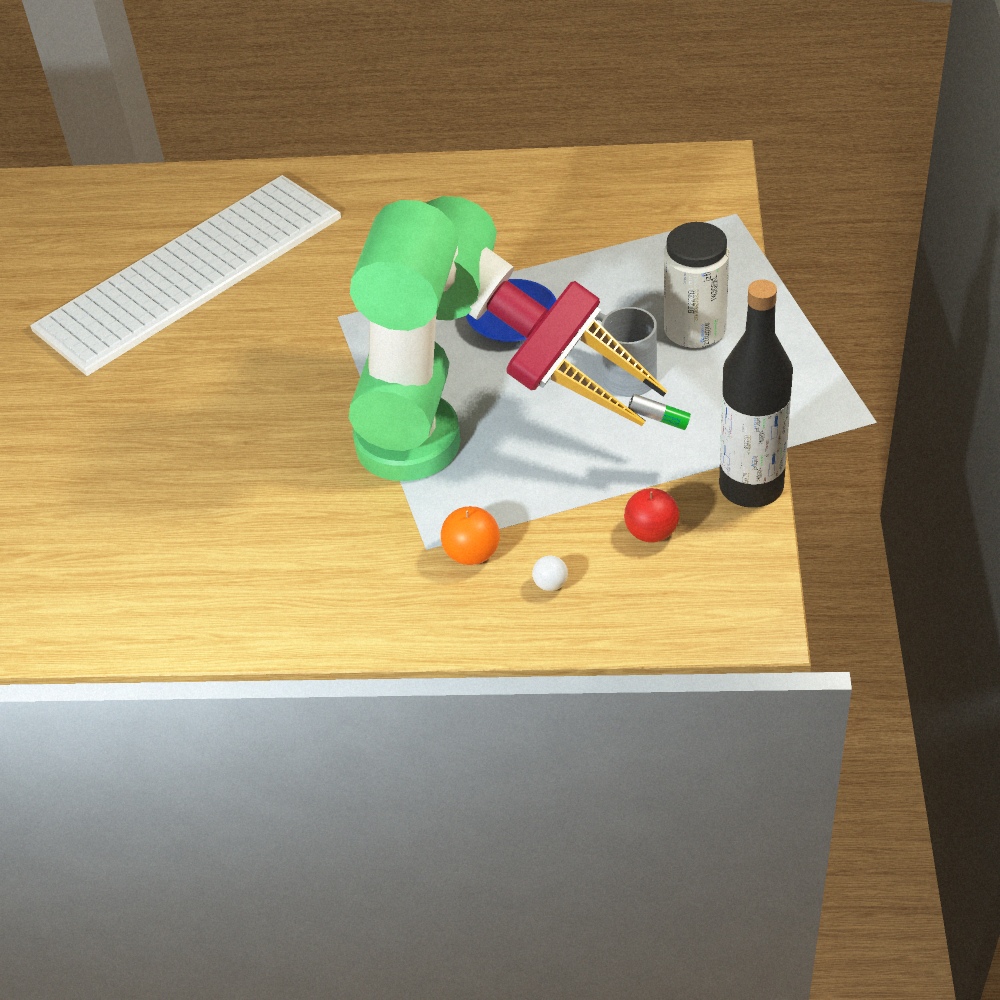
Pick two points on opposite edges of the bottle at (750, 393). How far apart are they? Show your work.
Physical span ≈ 7.4 cm
Endpoints: (722, 392), (790, 395)
Span in pixels = √((790 − 722)² + (395 − 392)²) = 68 px
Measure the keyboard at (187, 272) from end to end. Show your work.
Physical span ≈ 43.2 cm
Endpoints: (57, 351), (315, 196)
Span in pixels = √((315 − 57)² + (351 − 196)²) = 301 px
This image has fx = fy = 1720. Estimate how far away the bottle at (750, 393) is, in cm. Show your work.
Depth = focal length × physical span / span in pixels = 1720 × 7.4 / 68 = 187.2 cm
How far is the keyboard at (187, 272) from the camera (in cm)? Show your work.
Depth = focal length × physical span / span in pixels = 1720 × 43.2 / 301 = 246.9 cm
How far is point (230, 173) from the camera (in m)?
2.51
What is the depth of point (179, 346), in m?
2.26
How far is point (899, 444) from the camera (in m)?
2.84
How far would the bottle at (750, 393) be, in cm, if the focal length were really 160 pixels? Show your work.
Depth = focal length × physical span / span in pixels = 160 × 7.4 / 68 = 17.4 cm
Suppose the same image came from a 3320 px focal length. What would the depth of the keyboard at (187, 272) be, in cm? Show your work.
Depth = focal length × physical span / span in pixels = 3320 × 43.2 / 301 = 476.5 cm
